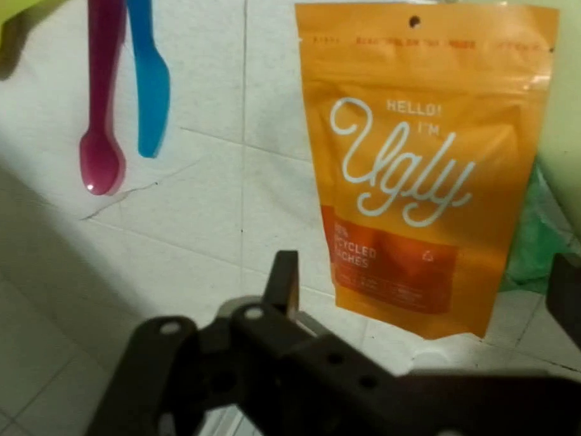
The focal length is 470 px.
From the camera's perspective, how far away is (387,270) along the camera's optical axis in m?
0.267

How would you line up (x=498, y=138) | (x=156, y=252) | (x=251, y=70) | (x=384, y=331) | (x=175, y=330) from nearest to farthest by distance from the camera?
(x=175, y=330)
(x=498, y=138)
(x=251, y=70)
(x=384, y=331)
(x=156, y=252)

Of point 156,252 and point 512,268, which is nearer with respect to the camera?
point 512,268

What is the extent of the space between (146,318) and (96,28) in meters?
0.276

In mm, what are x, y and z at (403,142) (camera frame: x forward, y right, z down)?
(252, 63, -42)

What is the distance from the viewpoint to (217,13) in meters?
0.277

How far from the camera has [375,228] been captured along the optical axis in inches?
10.45

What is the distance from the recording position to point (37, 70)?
350 millimetres

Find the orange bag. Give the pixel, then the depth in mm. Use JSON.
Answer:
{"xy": [420, 160], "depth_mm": 246}

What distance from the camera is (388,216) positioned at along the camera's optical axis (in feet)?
0.850

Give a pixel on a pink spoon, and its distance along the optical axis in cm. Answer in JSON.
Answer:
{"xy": [103, 96], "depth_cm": 33.7}

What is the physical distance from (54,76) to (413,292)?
11.38 inches

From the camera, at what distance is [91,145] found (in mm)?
357

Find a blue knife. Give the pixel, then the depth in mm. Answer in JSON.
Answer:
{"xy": [151, 96], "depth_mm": 326}

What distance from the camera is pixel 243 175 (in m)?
0.334

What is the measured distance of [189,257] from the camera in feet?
1.314

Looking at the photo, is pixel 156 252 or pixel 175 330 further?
pixel 156 252

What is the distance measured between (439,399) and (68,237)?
430 mm

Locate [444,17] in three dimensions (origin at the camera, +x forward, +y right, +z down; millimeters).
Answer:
(221, 75, -98)

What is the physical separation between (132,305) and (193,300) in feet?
0.254
